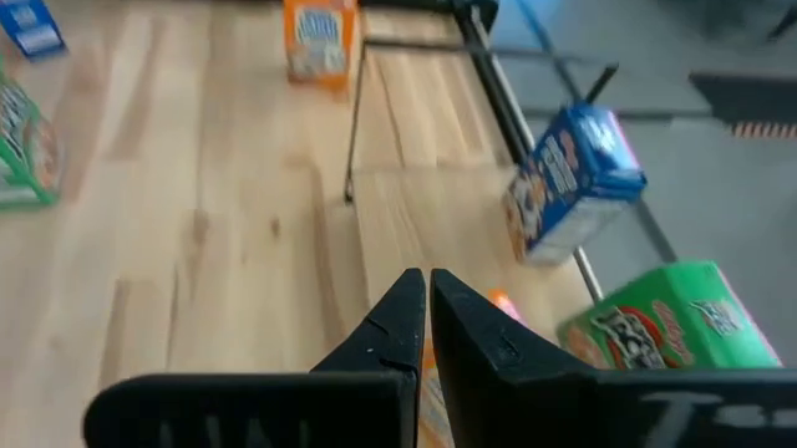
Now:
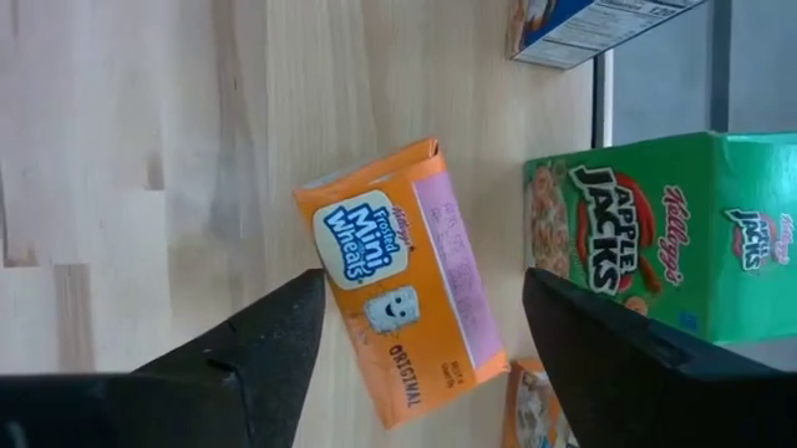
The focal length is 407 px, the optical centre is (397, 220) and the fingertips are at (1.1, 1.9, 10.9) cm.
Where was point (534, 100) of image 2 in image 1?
[546, 288]
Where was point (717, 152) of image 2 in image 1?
[668, 273]
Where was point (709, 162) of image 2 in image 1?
[667, 279]
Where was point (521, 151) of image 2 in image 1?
[550, 321]
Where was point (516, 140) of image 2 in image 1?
[544, 315]
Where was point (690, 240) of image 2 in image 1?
[684, 330]
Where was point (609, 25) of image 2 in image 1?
[576, 230]
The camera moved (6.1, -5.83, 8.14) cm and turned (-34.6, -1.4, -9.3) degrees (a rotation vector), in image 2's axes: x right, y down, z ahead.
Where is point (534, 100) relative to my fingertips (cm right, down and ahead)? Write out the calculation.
Match in image 1: (546, 288)
Lens distortion: small
Without the rotation = (546, 288) rotated by (34.6, 1.4, 9.3) degrees = (576, 58)
Shift in x = 576 − 534 = 42 px
Pixels from centre = 576 − 397 = 179 px
Depth = (focal length × move right − pixels from centre × move ahead) ÷ shift = (407 × 6.1 − 179 × 8.14) ÷ 42 = (2482.7 − 1457.06) ÷ 42 = 1025.64 ÷ 42 = 24.4 cm
Right of the camera = (x − centre x) × depth ÷ focal length = (534 − 397) × 24.4 ÷ 407 = 8.2 cm
Down from the camera = (y − centre y) × depth ÷ focal length = (100 − 220) × 24.4 ÷ 407 = -7.2 cm
Offset = (right, down, depth) − fingertips = (8.2, -7.2, 24.4) − (1.1, 1.9, 10.9) = (7.1, -9.1, 13.5) cm
Between the fingers? no
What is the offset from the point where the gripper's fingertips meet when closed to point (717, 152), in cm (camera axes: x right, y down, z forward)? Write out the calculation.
Match in image 1: (668, 273)
Lens distortion: small
Without the rotation = (668, 273) rotated by (34.6, 1.4, 9.3) degrees = (713, 63)
Shift in y = 63 − 152 = -89 px
Pixels from centre = 63 − 220 = -157 px
Depth = (focal length × move down − pixels from centre × move ahead) ÷ shift = (407 × (-5.83) − (-157) × 8.14) ÷ (-89) = (-2372.81 − (-1277.98)) ÷ (-89) = -1094.83 ÷ (-89) = 12.3 cm
Right of the camera ≈ 9.9 cm
Down from the camera ≈ -2.1 cm
Offset = (right, down, depth) − fingertips = (9.9, -2.1, 12.3) − (1.1, 1.9, 10.9) = (8.8, -4.0, 1.4) cm
Between the fingers? no
